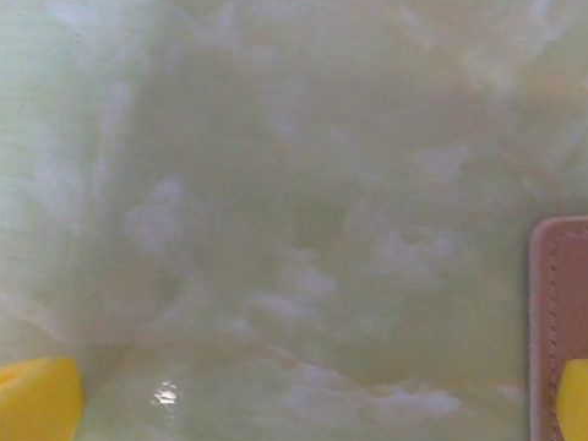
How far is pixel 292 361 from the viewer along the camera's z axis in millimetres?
97

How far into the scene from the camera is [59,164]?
0.093 meters

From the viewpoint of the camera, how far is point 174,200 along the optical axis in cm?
9.3

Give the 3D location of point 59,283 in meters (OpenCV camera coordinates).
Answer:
(-0.046, 0.012, 0.096)

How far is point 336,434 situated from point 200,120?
0.224ft

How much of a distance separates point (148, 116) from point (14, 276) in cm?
4.1

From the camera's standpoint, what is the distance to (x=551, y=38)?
8.9 cm

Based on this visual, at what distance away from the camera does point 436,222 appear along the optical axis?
0.093 meters

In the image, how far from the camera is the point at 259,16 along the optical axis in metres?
0.089

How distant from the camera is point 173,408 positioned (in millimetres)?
99

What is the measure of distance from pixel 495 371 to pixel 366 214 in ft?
0.137

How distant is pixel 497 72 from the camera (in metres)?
0.090

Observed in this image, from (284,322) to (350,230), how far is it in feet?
0.074

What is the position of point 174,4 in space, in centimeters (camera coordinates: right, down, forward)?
(-2.2, -4.0, 8.9)

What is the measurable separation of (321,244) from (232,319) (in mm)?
23

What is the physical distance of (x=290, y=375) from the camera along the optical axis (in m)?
0.098

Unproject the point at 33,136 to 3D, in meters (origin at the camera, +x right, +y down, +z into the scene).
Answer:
(-0.049, -0.016, 0.092)
